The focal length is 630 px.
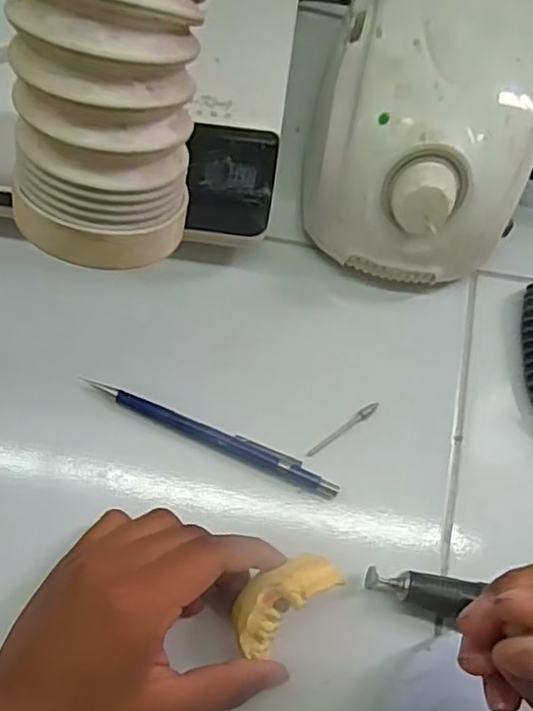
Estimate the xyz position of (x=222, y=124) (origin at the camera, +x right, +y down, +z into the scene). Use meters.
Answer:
(-0.024, -0.097, 0.321)

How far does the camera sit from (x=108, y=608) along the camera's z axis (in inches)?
8.54

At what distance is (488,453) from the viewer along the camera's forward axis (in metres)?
0.339

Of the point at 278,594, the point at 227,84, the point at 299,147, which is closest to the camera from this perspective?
the point at 278,594

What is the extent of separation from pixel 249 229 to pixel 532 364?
163 millimetres

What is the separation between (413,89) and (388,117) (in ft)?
0.049

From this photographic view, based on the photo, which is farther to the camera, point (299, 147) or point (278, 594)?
point (299, 147)

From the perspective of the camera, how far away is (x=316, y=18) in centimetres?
43.6

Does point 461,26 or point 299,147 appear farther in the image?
point 299,147

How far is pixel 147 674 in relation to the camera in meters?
0.220

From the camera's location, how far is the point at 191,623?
284 millimetres

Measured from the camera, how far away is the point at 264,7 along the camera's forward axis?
1.154 ft

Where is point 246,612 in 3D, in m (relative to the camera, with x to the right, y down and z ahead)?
(-0.009, 0.115, 0.262)

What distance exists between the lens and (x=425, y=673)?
0.893 feet

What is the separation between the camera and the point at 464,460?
13.30 inches

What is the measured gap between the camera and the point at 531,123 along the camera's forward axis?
0.337 metres

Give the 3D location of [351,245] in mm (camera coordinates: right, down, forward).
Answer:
(40, -49, 356)

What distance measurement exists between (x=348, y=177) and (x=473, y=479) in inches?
6.33

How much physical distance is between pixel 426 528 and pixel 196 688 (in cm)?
14.6

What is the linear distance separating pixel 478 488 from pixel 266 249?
170 millimetres

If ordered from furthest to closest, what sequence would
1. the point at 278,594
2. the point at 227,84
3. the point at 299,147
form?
the point at 299,147
the point at 227,84
the point at 278,594

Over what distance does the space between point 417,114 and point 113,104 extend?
0.558 feet
